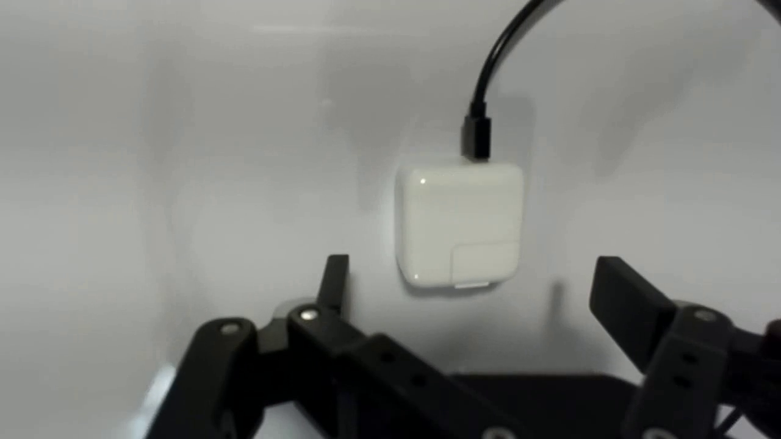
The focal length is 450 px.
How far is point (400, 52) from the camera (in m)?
0.17
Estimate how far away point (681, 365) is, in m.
0.09
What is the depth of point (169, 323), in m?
0.19
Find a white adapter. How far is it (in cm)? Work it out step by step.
Position in the image: (459, 200)
Endpoints: (459, 164), (459, 287)
Apparent size = 287 - 164 = 123 px
Real size ≈ 4.7 cm
Distance = focal length · real size / apparent size = 450 · 4.7 / 123 = 17.2 cm
